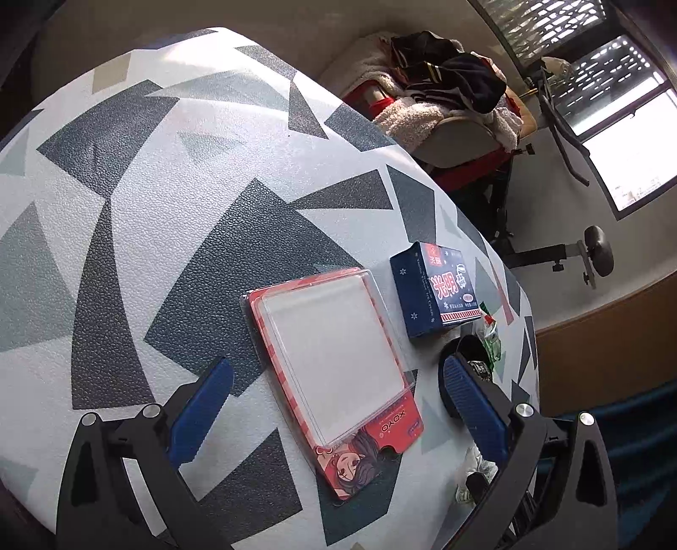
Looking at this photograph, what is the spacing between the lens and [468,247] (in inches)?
15.31

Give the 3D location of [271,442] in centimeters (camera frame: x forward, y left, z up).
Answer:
(13.0, 3.9, -9.6)

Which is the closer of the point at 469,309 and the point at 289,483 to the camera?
the point at 289,483

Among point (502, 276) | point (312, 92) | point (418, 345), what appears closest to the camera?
point (418, 345)

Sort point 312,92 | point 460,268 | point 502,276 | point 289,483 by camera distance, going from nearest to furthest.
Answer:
point 289,483 → point 460,268 → point 312,92 → point 502,276

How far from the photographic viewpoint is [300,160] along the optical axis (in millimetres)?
231

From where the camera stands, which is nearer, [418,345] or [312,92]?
[418,345]

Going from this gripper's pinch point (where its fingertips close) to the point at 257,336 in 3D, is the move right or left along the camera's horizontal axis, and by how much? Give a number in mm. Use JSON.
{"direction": "left", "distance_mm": 48}

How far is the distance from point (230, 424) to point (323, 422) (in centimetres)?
5.8

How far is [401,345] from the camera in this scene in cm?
21.8

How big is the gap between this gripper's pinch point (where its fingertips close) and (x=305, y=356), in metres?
0.042

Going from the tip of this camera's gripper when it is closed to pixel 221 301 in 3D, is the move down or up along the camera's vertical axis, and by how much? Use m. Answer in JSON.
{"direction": "up", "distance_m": 0.023}

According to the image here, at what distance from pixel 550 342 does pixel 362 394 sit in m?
0.724

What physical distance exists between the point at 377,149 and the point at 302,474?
0.375 metres

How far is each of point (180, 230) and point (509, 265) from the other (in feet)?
3.767

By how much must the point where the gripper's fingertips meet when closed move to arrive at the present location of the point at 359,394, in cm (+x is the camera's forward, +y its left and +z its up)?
(4.4, -1.6, -4.7)

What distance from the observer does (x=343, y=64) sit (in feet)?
2.302

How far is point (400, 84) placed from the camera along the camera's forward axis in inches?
25.52

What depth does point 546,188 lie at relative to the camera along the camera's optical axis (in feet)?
3.027

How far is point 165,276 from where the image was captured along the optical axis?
13.0cm

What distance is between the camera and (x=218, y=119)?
0.190 metres

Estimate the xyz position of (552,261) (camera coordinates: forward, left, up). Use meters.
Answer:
(0.809, -0.904, 0.085)

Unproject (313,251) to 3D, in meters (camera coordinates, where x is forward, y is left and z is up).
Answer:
(0.201, 0.018, 0.024)

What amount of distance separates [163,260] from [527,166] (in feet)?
4.962

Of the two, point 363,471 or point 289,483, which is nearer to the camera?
point 289,483

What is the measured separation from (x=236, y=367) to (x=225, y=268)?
0.062 m

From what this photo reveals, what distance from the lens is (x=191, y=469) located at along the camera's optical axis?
9.8cm
